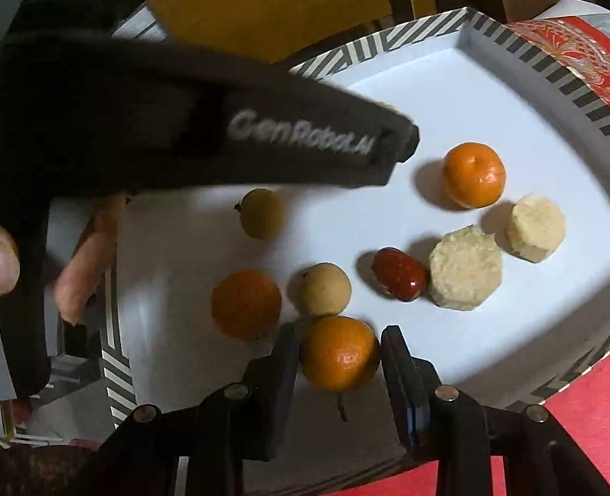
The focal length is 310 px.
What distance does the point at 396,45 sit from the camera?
18.1cm

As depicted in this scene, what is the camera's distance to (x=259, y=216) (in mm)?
162

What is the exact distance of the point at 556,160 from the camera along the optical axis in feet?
0.42

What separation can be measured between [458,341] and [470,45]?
21.8 centimetres

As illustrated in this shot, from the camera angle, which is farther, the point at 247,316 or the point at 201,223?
the point at 201,223

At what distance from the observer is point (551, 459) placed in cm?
4.0

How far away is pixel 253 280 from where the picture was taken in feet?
0.47

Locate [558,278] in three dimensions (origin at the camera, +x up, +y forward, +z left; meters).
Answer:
(-0.014, 0.111, -0.120)

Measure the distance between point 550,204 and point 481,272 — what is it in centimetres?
5.3

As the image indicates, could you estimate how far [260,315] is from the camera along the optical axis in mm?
138

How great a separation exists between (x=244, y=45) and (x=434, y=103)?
448 millimetres

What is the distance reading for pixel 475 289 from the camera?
0.361ft

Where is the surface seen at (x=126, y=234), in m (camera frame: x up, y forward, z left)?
(0.011, 0.224, 0.148)

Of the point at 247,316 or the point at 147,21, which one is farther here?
the point at 147,21

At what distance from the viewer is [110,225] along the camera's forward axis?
75mm

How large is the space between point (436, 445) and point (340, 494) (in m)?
0.09

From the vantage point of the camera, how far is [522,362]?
0.10 metres

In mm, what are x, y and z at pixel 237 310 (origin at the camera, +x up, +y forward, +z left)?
(-28, 137, 31)

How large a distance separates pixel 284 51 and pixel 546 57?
0.49 metres

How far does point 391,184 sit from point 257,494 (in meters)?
0.18

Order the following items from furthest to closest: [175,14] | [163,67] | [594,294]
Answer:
[175,14] > [594,294] > [163,67]

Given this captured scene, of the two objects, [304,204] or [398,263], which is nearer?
[398,263]

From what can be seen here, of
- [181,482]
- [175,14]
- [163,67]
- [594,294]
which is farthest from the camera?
[175,14]
